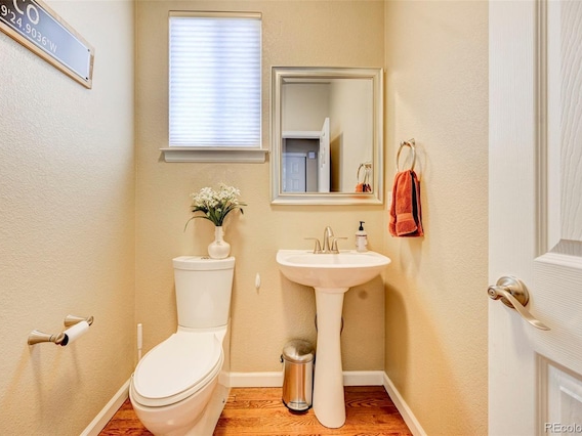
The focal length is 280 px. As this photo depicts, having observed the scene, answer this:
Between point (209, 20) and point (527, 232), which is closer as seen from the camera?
point (527, 232)

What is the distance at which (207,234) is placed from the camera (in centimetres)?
171

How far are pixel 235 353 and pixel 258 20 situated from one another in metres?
2.08

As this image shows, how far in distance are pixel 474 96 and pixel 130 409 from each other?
2151 mm

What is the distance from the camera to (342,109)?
175cm

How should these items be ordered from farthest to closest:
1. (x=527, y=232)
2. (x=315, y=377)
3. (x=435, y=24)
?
(x=315, y=377)
(x=435, y=24)
(x=527, y=232)

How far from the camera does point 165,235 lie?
1.69 m

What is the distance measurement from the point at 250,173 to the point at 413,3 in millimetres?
1197

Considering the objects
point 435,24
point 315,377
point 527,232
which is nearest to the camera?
point 527,232

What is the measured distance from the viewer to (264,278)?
1717 mm

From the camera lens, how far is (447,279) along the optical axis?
110cm

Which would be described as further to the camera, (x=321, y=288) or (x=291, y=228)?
(x=291, y=228)

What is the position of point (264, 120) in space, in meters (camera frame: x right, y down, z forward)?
(-0.17, -0.61, 1.73)

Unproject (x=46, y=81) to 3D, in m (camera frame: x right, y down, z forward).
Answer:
(-0.92, -0.52, 1.02)

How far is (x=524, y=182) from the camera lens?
0.51 m

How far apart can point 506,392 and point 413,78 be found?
1330 mm

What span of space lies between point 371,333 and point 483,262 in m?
1.03

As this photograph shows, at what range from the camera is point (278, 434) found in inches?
52.7

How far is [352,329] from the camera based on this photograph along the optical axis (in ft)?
5.78

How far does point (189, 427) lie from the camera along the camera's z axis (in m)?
1.13

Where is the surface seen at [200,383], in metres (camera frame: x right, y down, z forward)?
(-0.35, 0.63, 1.06)

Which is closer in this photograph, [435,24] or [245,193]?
[435,24]

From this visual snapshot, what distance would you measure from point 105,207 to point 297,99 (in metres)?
1.25
